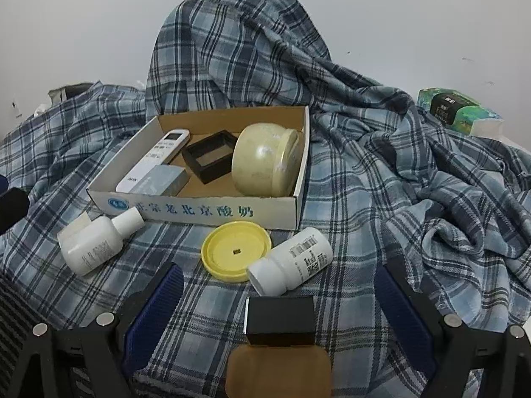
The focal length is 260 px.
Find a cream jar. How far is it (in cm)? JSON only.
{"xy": [265, 158], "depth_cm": 21.0}
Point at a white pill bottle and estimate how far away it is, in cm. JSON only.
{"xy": [293, 259], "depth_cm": 16.9}
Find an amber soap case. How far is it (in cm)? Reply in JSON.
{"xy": [277, 376], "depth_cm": 12.1}
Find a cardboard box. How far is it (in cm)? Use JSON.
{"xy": [209, 211], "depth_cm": 22.6}
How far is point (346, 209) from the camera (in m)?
0.237
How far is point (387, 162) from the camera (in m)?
0.285
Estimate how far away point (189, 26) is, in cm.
29.2
